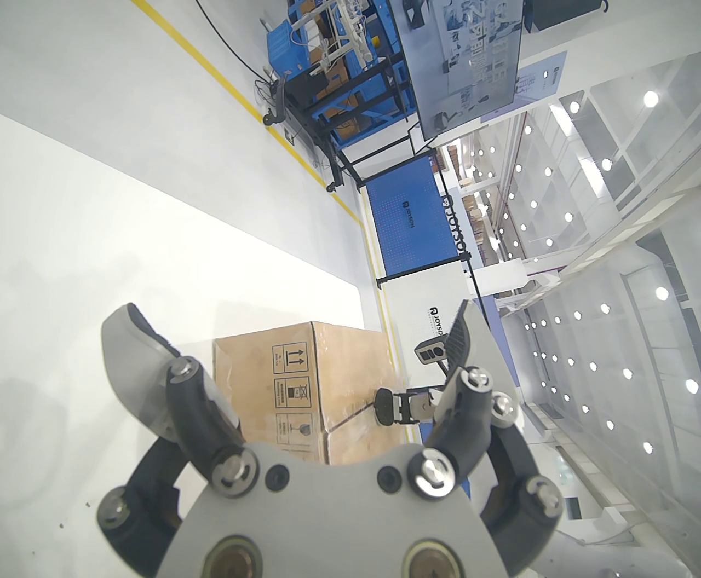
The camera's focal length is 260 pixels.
How far is the spot at (383, 213) from the box located at (307, 356) (meters)? Leave out the unit.
3.51
what is distance of the box located at (307, 356) to the camera
Report lengths in meters. Leave out the unit.
0.29
Not the pixel distance, the real one: how far is the spot at (566, 322) from the spot at (178, 399) (meters)? Leave out the unit.
7.25
Find the depth of the spot at (429, 81). Report lengths in meters. Leave out the unit.
1.95
how far away is the spot at (519, 460) from the camera in this shot
Report lengths in meters. Leave out the unit.
0.07
What's the range from the camera to the spot at (178, 399) (meters)? Leave out the unit.
0.07
Tell me the distance from the camera to the spot at (292, 304). Report lengths in meters. Leave out the unit.
0.56
